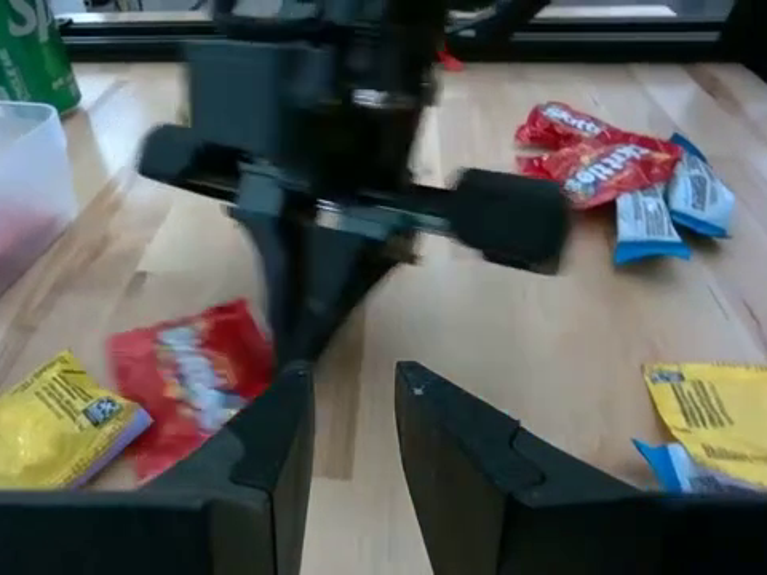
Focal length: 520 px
Looking through the camera, the yellow packet at pixel column 24, row 432 is about 19.5 centimetres away.
In the plane normal to the approach direction, the tool must move to align with the yellow packet at pixel column 24, row 432 by 11.8 centimetres left and 6.1 centimetres down.
